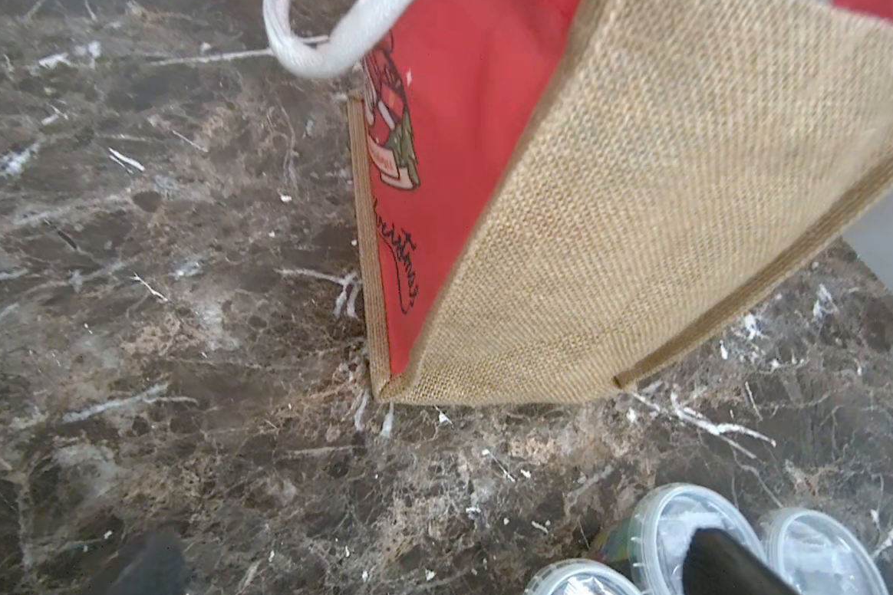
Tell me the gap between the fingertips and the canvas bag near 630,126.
5.3in

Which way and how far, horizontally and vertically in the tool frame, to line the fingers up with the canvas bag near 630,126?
2.5in right and 2.0in up

